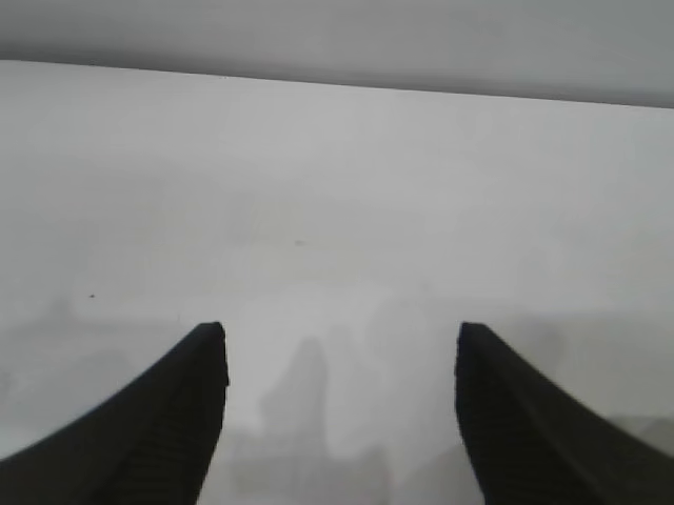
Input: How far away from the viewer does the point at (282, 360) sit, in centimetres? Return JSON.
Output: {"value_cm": 24}
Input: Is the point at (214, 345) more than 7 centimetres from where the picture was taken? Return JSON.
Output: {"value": true}
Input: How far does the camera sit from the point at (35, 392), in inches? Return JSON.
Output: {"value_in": 8}
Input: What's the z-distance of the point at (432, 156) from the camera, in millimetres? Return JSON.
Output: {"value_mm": 299}
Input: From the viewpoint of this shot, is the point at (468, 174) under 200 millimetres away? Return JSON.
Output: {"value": false}
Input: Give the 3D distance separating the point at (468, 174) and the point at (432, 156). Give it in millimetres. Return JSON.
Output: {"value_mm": 23}
